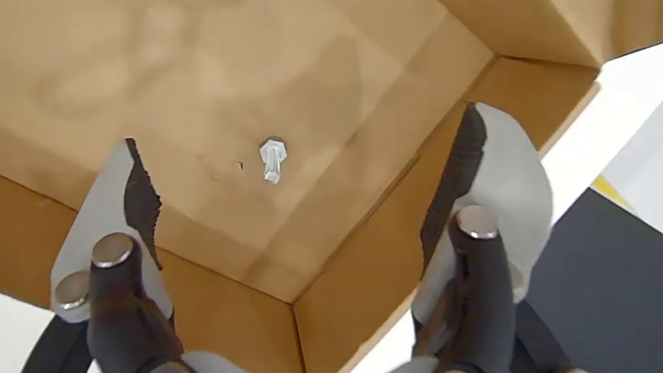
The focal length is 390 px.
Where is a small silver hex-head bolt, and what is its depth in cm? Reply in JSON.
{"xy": [271, 162], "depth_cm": 20.9}
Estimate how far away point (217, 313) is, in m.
0.21
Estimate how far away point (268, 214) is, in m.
0.23
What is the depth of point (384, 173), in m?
0.23
